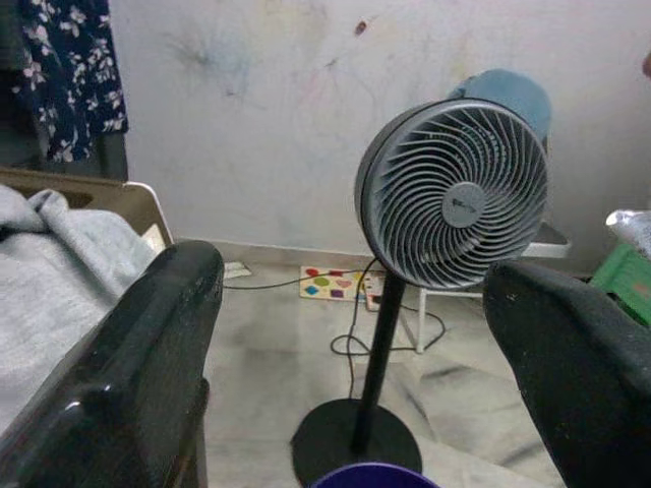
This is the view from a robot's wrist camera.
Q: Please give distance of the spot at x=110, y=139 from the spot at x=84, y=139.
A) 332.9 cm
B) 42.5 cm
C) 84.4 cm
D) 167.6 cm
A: B
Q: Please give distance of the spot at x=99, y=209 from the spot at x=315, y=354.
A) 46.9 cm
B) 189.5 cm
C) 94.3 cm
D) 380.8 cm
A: C
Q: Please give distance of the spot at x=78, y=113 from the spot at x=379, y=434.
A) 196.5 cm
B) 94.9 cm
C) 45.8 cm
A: B
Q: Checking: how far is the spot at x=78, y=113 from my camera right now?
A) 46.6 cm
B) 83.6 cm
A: B
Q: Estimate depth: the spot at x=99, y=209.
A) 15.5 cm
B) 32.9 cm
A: B
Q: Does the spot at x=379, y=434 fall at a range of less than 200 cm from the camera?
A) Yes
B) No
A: A
